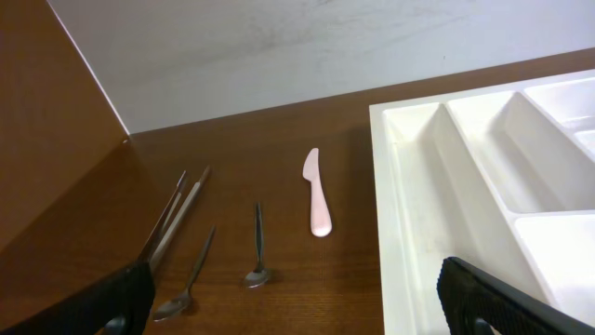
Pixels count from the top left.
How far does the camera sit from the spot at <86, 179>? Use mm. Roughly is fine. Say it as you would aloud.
Five hundred sixty-six millimetres
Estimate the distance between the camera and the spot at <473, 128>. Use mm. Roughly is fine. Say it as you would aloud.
Three hundred eighty millimetres
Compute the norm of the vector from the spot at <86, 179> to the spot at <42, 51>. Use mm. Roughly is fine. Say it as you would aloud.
Two hundred forty-six millimetres
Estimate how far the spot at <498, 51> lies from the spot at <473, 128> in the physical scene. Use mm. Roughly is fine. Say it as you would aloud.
Two hundred fifteen millimetres
